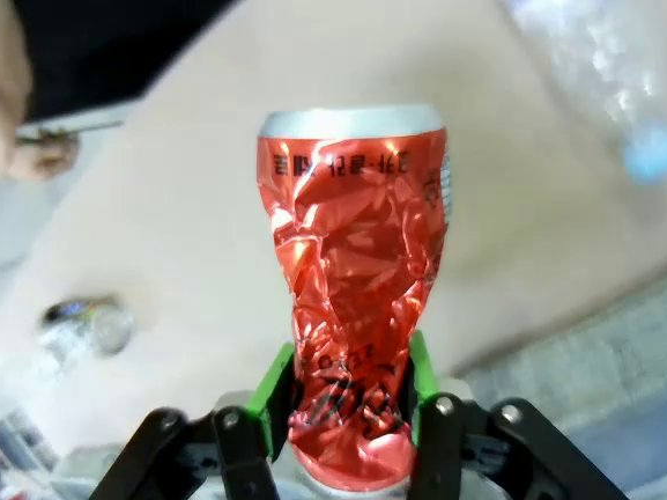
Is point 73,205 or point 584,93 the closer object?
point 584,93

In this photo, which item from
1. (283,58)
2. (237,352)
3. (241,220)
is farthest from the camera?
(237,352)

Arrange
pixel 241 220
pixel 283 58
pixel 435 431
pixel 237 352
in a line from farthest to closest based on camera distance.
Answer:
pixel 237 352, pixel 241 220, pixel 283 58, pixel 435 431

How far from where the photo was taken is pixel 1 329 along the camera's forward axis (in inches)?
20.94

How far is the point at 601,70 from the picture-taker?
17.4cm

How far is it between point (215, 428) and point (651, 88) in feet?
0.815

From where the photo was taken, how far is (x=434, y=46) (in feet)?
0.668

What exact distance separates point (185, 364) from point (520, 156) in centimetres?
32.5

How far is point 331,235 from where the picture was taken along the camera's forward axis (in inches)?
4.23

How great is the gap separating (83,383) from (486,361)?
484mm

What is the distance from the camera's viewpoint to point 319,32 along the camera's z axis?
0.220m

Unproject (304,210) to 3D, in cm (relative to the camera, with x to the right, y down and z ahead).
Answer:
(-0.7, -1.0, 10.6)

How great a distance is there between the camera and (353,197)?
0.340ft

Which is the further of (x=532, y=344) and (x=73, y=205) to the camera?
(x=73, y=205)

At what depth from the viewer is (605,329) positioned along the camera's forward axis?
0.210 meters

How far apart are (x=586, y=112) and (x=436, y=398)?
0.176m

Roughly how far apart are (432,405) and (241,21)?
237mm

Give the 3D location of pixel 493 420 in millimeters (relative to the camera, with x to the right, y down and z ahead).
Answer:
(41, 44, 98)

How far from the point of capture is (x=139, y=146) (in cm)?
29.3

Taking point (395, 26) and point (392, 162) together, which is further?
point (395, 26)

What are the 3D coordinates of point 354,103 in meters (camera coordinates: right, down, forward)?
(0.012, -0.083, 0.230)

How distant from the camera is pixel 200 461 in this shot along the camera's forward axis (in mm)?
100

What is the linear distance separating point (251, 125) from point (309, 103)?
0.042m
